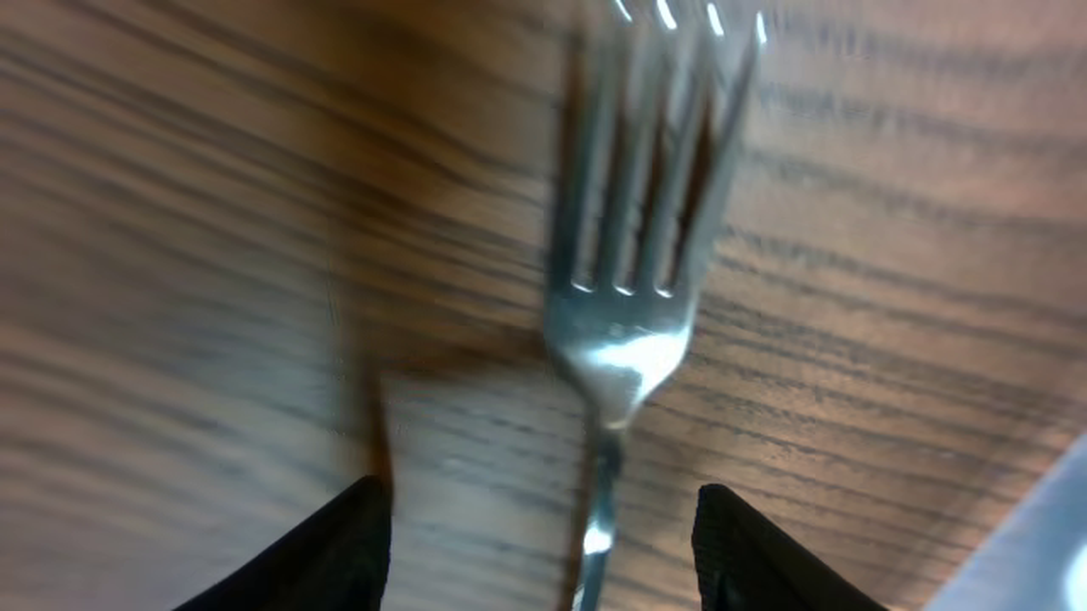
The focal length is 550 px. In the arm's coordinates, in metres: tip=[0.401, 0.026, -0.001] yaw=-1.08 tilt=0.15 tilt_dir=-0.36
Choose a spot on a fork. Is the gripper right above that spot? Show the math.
Fork: at (617, 328)
Where the gripper would land: (537, 484)
Error right in the image ≈ 0.013 m
Error up in the image ≈ 0.031 m
Image right, in the arm's axes = (cos(yaw), sin(yaw)) = (cos(-1.08), sin(-1.08)) = (0.471, -0.882)
Image up, in the arm's axes = (-sin(yaw), cos(yaw)) = (0.882, 0.471)
Move = error right * image right + error up * image up = 0.013 * (0.471, -0.882) + 0.031 * (0.882, 0.471) = (0.033, 0.003) m
Goal = tip + move = (0.401, 0.026) + (0.033, 0.003) = (0.434, 0.029) m
Distance to move = sqrt(0.033^2 + 0.003^2) = 0.033 m
Lined up (within 0.02 m)? 0.033 >= 0.02, so no
